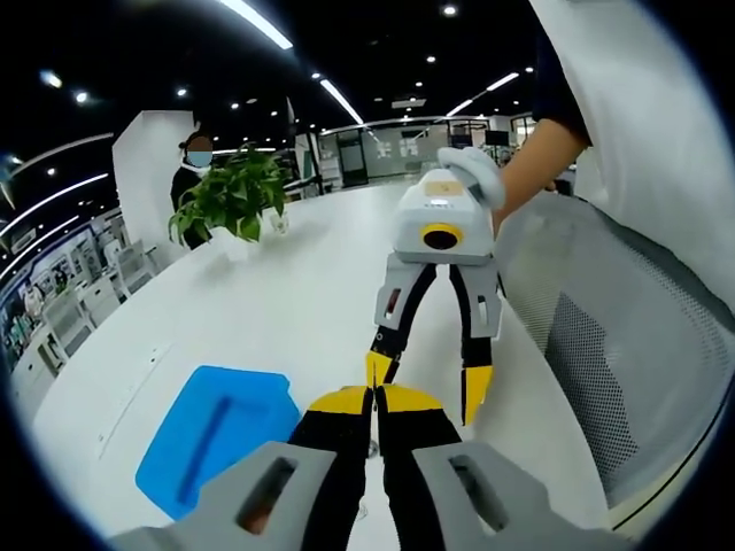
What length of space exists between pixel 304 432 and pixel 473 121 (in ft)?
22.181

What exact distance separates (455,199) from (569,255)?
236 millimetres

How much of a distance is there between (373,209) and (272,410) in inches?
36.23

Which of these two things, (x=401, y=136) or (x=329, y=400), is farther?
(x=401, y=136)

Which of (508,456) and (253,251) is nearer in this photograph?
(508,456)

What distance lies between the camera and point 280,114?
3.919 m

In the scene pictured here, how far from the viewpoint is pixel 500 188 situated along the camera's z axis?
0.465 ft

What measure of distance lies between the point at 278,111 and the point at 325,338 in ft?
17.178

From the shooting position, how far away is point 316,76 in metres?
2.929

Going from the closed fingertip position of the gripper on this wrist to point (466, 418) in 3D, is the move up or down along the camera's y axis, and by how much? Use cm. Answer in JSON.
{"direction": "down", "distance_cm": 4.7}

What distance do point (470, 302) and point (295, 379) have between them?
0.665 feet

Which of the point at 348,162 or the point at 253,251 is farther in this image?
the point at 348,162

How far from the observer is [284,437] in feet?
0.540

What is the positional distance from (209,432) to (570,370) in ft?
1.325

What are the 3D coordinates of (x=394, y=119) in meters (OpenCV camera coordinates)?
(0.542, -3.849, 5.067)

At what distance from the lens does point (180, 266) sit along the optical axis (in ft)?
2.567

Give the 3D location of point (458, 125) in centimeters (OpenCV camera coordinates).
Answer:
(216.5, -377.7, 495.6)

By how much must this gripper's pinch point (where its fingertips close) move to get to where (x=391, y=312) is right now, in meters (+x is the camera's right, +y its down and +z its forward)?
(0.011, -0.029, 0.078)

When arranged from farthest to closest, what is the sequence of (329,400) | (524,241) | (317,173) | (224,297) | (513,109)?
(513,109) → (317,173) → (224,297) → (524,241) → (329,400)

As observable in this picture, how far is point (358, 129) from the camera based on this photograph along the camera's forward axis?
16.505 ft

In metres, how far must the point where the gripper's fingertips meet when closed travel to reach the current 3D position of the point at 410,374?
0.133

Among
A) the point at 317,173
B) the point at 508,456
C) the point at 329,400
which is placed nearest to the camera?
the point at 329,400

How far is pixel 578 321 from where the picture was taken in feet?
0.676

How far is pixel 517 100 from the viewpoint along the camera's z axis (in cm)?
392.7

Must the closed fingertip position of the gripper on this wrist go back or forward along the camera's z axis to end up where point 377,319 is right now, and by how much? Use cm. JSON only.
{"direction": "forward", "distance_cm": 8.0}

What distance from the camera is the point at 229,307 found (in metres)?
0.420

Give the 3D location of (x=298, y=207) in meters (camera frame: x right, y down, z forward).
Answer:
(-0.479, -0.444, 1.467)
